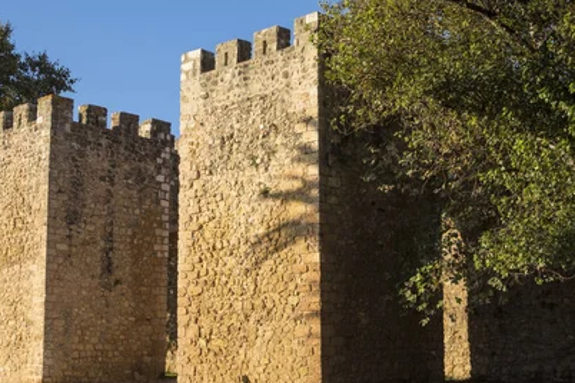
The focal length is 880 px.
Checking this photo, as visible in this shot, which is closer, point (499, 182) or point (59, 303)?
point (499, 182)

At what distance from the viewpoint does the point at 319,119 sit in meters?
13.7

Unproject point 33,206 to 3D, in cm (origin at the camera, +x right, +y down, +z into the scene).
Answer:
(-528, 31, 1832)

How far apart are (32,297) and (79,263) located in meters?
1.17

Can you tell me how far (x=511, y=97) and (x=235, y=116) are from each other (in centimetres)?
612

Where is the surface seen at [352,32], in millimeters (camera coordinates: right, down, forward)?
(825, -2022, 11186)

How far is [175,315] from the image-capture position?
21.3 m

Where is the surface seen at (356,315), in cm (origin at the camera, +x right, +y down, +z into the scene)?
(110, 196, 1403)

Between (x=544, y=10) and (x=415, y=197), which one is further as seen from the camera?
(x=415, y=197)

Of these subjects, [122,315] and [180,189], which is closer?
[180,189]

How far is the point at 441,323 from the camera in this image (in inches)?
621

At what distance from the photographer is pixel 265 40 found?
14.7 metres

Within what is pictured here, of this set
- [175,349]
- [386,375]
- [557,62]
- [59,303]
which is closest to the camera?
[557,62]

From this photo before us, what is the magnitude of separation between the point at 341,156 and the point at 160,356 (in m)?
8.19

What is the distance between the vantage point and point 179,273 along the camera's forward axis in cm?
1559

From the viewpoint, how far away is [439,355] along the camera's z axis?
52.3 ft

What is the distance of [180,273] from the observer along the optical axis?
15424 mm

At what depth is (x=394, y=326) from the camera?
14943 millimetres

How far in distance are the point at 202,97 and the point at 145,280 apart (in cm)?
589

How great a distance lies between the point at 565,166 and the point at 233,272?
6.58m

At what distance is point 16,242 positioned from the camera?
1873 centimetres

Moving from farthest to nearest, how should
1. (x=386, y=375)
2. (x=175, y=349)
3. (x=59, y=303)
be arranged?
1. (x=175, y=349)
2. (x=59, y=303)
3. (x=386, y=375)

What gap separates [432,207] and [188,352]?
492cm
